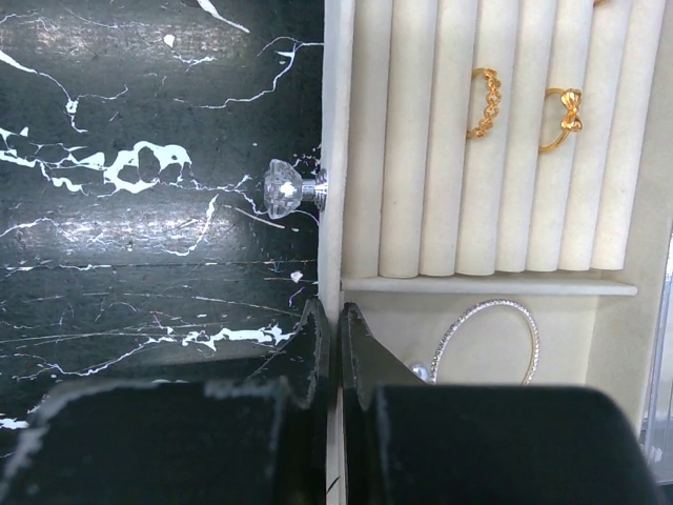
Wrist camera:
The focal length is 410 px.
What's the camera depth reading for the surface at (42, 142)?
around 20.1 centimetres
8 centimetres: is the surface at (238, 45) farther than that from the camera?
yes
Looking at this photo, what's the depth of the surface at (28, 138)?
around 20.0 centimetres
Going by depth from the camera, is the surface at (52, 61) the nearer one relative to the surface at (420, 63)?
no
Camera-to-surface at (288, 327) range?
around 24.0 centimetres
